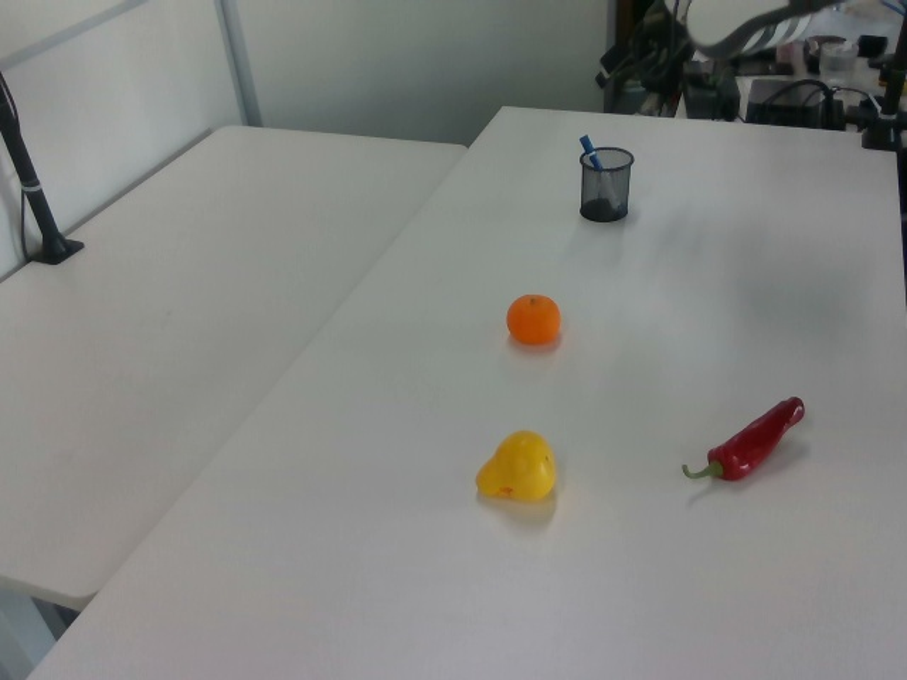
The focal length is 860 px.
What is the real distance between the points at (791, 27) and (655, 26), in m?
0.20
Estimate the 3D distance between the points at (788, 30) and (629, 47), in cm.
23.0
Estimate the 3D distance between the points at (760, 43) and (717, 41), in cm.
6.6
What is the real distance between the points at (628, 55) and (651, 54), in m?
0.05
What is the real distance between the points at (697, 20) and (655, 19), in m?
0.18
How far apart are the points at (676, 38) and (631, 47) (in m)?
0.06
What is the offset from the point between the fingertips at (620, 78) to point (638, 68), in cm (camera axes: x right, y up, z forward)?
3.3, 2.1, 1.8
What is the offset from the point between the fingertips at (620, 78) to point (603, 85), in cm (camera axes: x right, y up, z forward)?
-3.3, -2.1, -3.4
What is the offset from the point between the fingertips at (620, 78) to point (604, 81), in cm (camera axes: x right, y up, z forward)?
-3.3, -1.8, -4.5
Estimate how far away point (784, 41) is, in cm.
111.9
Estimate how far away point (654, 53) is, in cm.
127.8
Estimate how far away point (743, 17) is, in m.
1.03
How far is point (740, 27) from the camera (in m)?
1.03
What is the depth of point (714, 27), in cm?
104.9
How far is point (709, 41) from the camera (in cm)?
106.4
